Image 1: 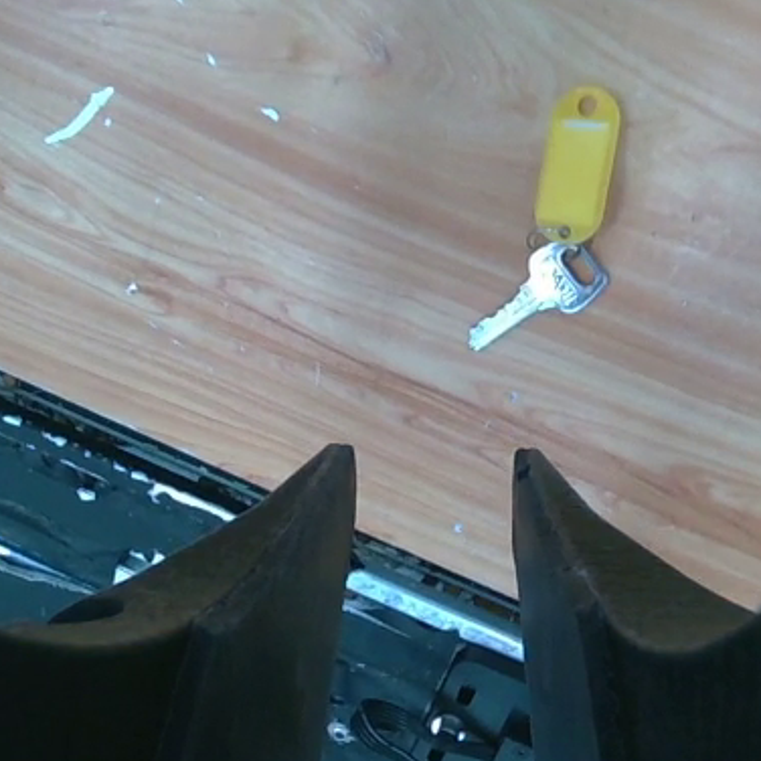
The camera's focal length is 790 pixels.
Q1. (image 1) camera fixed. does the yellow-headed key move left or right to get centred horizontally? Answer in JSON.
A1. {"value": "left"}

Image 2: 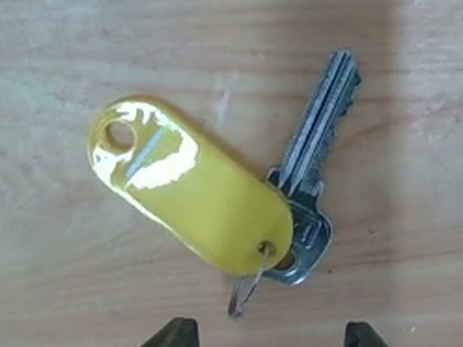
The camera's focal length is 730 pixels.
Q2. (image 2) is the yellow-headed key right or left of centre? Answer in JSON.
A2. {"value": "left"}

